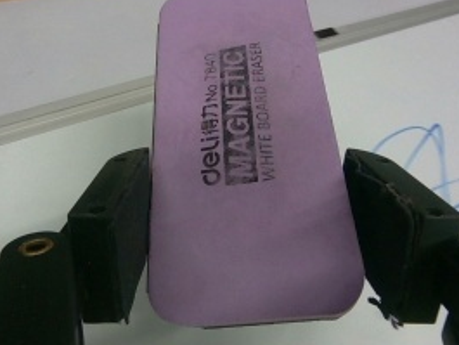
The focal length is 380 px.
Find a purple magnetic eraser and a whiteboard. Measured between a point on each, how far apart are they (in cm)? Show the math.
Purple magnetic eraser: pixel (255, 264), depth: about 8.7 cm
Whiteboard: pixel (452, 85), depth: about 25.9 cm
Offset across the image: about 17.6 cm
Depth offset = 25.9 - 8.7 = 17.2 cm
Straight-line distance = sqrt(offset across the image^2 + depth offset^2) = sqrt(17.6^2 + 17.2^2) = 24.6 cm
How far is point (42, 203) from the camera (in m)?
0.171
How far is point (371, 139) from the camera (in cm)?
22.1
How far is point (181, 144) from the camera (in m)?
0.105
